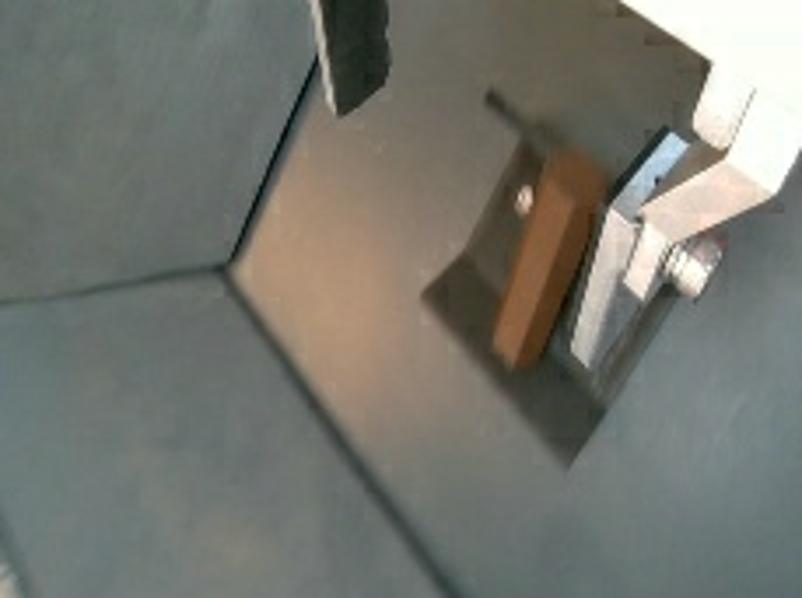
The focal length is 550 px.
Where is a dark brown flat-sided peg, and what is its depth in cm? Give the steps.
Location: (572, 190)
Opposite edges: (521, 250), (577, 271)
Size in the image = sqrt((577 - 521)^2 + (271 - 250)^2) = 60 px
Real size: about 3.0 cm
Depth = focal length * real size / size in the image = 550 * 3.0 / 60 = 27.5 cm
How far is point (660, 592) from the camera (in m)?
0.32
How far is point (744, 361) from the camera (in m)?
0.30
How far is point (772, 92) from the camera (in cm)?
7.1
